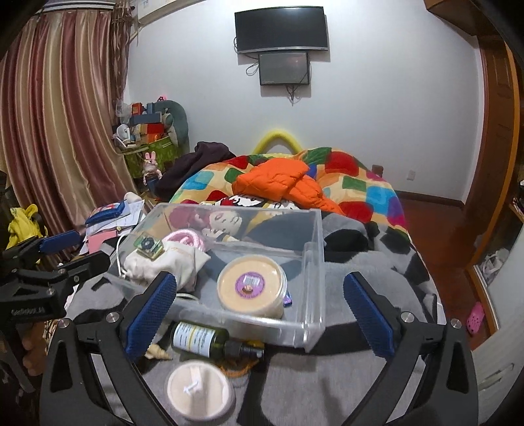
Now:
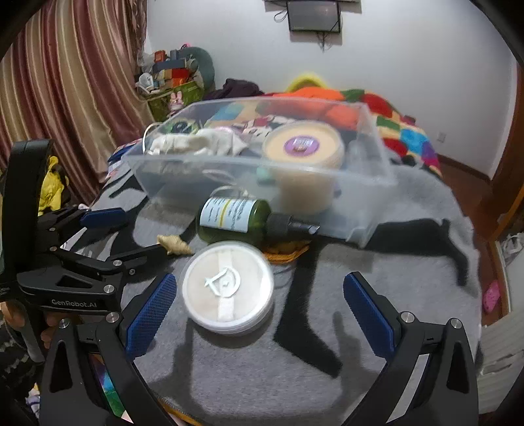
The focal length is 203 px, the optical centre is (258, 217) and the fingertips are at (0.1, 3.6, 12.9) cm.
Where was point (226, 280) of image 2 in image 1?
[198, 389]
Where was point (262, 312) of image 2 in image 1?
[225, 409]
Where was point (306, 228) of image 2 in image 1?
[254, 352]
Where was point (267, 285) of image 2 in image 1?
[227, 393]
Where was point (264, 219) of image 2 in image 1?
[223, 342]
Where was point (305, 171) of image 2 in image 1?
[251, 320]
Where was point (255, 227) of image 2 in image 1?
[216, 348]
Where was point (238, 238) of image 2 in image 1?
[203, 358]
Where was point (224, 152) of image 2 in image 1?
[188, 276]
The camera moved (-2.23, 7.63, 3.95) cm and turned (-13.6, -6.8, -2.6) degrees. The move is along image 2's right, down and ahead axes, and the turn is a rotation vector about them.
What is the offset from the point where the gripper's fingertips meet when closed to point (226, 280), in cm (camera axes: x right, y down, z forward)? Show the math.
Same point in image 1: (198, 389)
Lens distortion: too large to triangulate
Depth ≈ 12.6 cm
Right of the camera ≈ -2.1 cm
Down from the camera ≈ 4.1 cm
Offset = (right, down, depth) - fingertips = (-2.1, 4.1, 12.6) - (0.1, 3.6, 12.9) = (-2.2, 0.5, -0.3) cm
Between the fingers? maybe
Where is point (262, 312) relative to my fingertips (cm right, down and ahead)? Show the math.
Same point in image 1: (225, 409)
Lens distortion: too large to triangulate
Depth ≈ 11.2 cm
Right of the camera ≈ 0.3 cm
Down from the camera ≈ 5.7 cm
Offset = (right, down, depth) - fingertips = (0.3, 5.7, 11.2) - (0.1, 3.6, 12.9) = (0.2, 2.1, -1.7) cm
Between the fingers? maybe
